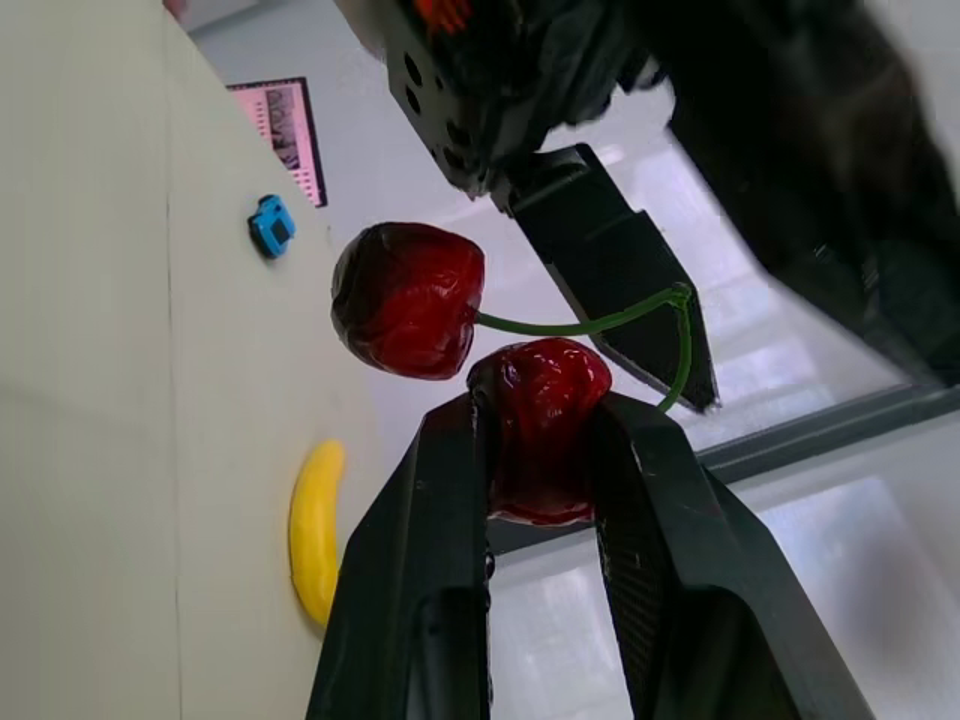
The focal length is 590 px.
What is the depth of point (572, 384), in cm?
9.2
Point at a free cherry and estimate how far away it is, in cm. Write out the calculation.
Position in the image: (407, 296)
Edge pixels: (389, 372), (420, 224)
Apparent span = √((420 − 389)² + (372 − 224)²) = 151 px
Physical span ≈ 2.8 cm
Distance = focal length × physical span ÷ apparent span = 590 × 2.8 ÷ 151 = 10.9 cm
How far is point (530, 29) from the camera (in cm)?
9.2
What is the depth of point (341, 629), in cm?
5.8
